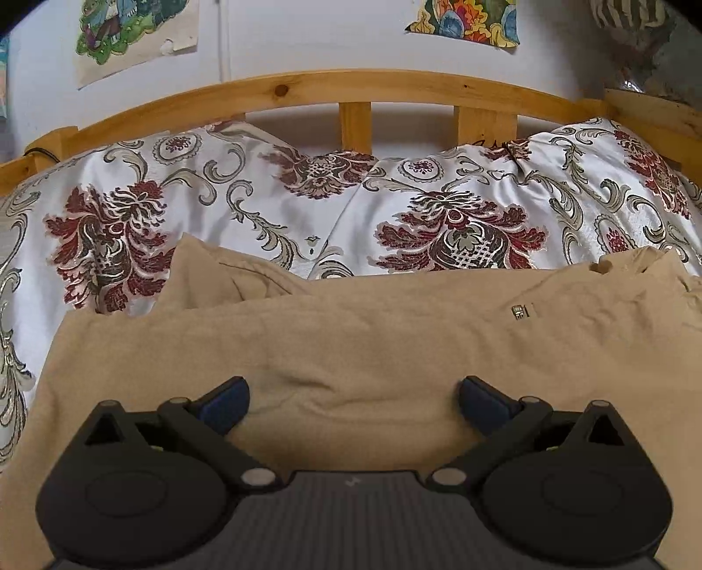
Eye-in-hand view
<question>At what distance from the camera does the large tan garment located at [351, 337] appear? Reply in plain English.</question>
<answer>The range from the camera to the large tan garment located at [351, 337] is 156 mm.</answer>
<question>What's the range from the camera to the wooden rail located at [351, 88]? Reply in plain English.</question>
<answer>The range from the camera to the wooden rail located at [351, 88] is 399 mm.</answer>
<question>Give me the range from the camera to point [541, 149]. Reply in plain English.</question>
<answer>Point [541, 149] lies at roughly 388 mm from the camera.</answer>
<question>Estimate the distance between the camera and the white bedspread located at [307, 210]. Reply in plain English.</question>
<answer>The scene depth at the white bedspread located at [307, 210] is 339 mm.</answer>
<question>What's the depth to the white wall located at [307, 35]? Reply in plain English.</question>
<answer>Along the camera's viewing axis, the white wall located at [307, 35] is 391 mm out.</answer>
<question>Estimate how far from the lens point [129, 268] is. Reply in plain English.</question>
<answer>From the look of it, point [129, 268] is 226 mm from the camera.</answer>
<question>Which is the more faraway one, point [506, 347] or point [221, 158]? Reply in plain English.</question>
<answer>Measured from the camera, the farther of point [506, 347] and point [221, 158] is point [221, 158].</answer>
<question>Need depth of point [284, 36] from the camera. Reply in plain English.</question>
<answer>The camera sees point [284, 36] at a depth of 385 mm.</answer>
